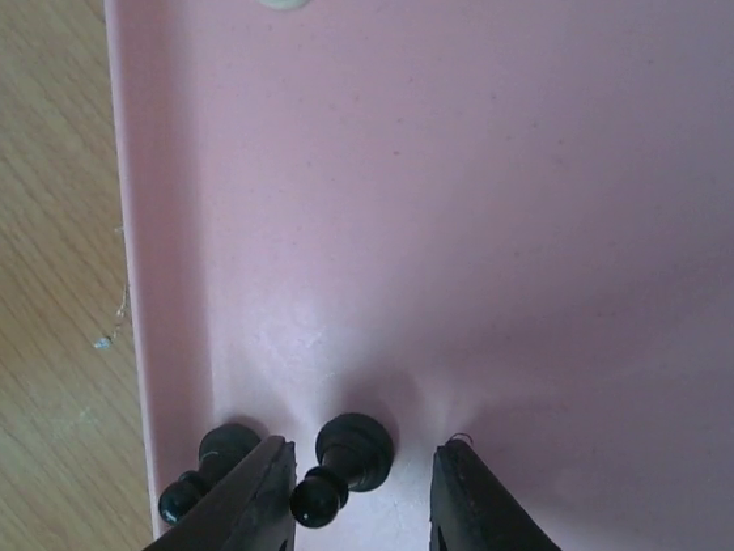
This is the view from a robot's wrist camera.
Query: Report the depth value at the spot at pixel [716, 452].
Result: It's 7.9 cm away.
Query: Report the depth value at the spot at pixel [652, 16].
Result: It's 7.3 cm away.
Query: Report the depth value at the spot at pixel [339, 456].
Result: It's 9.3 cm away.
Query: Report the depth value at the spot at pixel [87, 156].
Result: It's 11.8 cm away.
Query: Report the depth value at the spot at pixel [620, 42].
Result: It's 7.5 cm away.
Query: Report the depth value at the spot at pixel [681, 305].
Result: It's 7.8 cm away.
